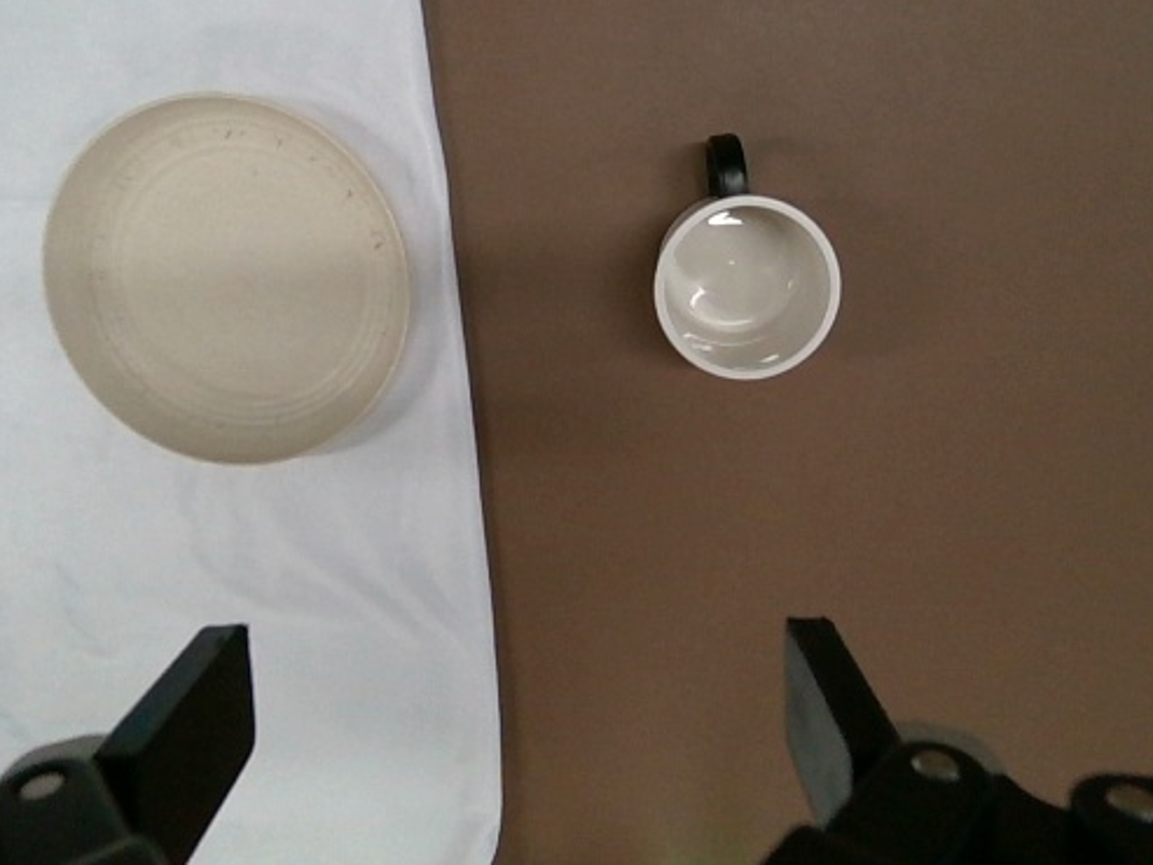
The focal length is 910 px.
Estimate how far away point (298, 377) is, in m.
0.563
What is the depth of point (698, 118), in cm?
52.9
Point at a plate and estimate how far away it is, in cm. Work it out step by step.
Location: (228, 281)
Edges: (226, 97), (226, 461)
Size in the image = 461 - 97 = 364 px
Physical size ≈ 22.3 cm
Depth = focal length × physical size / size in the image = 910 × 22.3 / 364 = 55.8 cm
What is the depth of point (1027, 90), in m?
0.513
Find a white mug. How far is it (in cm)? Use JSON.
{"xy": [747, 267], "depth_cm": 54.2}
